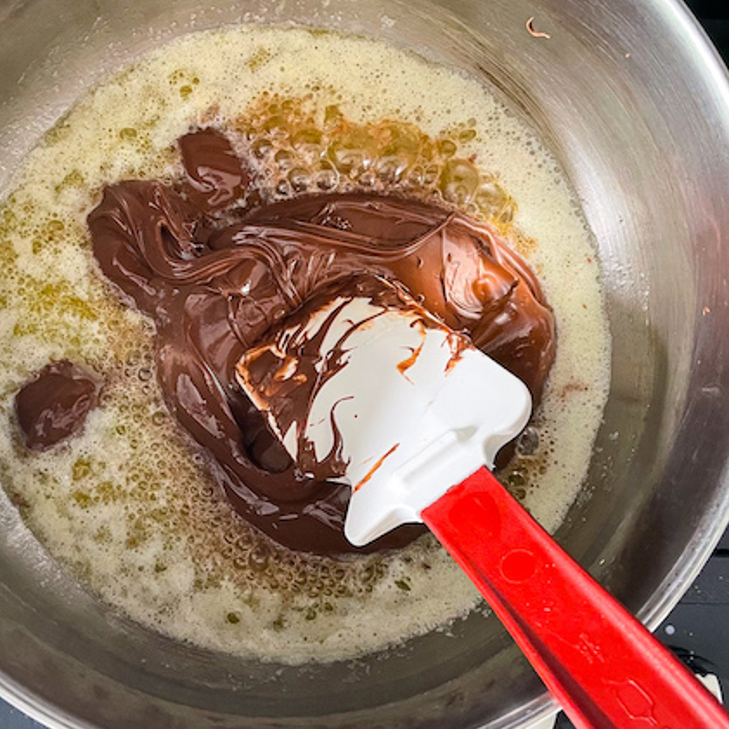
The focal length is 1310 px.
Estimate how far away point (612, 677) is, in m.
0.356
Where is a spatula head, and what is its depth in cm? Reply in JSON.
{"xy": [381, 400], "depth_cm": 41.1}
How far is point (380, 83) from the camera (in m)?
0.473
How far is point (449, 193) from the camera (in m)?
0.472
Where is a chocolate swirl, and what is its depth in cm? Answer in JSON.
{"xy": [267, 279], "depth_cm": 45.6}
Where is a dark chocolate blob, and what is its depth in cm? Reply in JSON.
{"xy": [54, 404], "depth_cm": 45.3}
